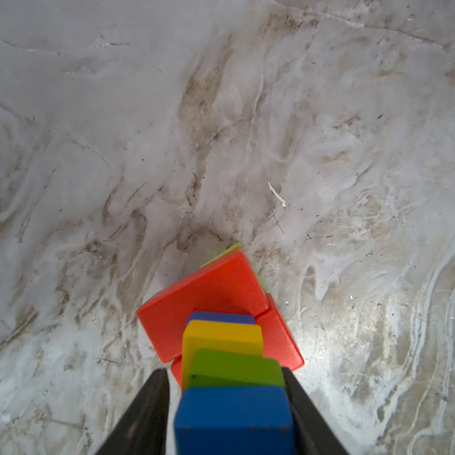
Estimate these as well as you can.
So how far away from us is the blue block located at (229,421) in this picture? Roughly is fine.
6 cm

